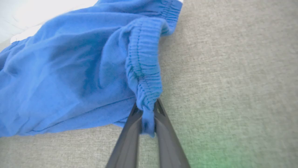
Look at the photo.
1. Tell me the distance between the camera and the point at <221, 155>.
The range from the camera to the point at <221, 155> is 3.0 in.
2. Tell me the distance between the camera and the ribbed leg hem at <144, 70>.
The range from the camera to the ribbed leg hem at <144, 70> is 3.2 in.
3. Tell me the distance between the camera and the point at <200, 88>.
The range from the camera to the point at <200, 88> is 3.8 in.
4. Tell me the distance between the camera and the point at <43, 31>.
The range from the camera to the point at <43, 31> is 4.2 in.
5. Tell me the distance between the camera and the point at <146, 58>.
The range from the camera to the point at <146, 58> is 3.2 in.
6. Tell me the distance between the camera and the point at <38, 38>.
The range from the camera to the point at <38, 38> is 4.4 in.
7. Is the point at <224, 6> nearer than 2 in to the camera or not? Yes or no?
no
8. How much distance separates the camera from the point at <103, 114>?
The distance between the camera and the point at <103, 114> comes out to 4.0 in.
